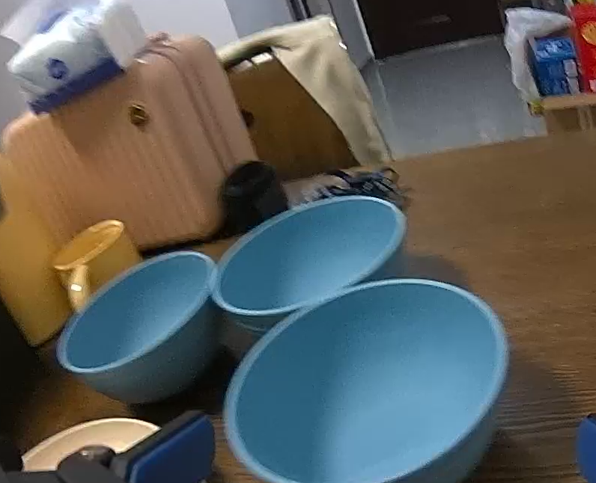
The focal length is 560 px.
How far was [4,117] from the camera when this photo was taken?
3.458 m

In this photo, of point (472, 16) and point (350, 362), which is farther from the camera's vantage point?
point (472, 16)

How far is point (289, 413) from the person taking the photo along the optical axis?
32.5cm

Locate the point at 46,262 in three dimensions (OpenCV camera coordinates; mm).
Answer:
(-312, 21, 635)

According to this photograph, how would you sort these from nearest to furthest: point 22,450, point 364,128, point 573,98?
point 22,450 → point 364,128 → point 573,98

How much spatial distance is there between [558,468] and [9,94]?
154.38 inches

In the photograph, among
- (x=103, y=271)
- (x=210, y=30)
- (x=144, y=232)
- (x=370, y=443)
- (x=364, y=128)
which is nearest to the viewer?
(x=370, y=443)

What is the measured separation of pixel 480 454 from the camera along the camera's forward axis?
237 mm

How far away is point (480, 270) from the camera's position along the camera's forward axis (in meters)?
0.439

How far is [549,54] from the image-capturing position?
69.37 inches

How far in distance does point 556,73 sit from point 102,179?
5.408ft

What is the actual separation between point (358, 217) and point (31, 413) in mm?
389

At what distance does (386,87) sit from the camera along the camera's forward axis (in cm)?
410.3

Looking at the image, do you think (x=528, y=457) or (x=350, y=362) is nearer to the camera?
(x=528, y=457)

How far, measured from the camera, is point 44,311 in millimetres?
629

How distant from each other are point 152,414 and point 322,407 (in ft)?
0.573

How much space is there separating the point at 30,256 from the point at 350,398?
45.6cm

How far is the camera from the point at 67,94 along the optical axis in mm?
597

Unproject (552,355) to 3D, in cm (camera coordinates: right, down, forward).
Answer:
(16.4, 7.4, 32.9)

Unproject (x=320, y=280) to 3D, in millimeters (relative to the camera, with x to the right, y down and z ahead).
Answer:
(19, 33, 473)

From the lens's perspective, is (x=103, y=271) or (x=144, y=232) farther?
(x=144, y=232)

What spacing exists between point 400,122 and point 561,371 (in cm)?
314.7

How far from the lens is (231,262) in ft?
1.485
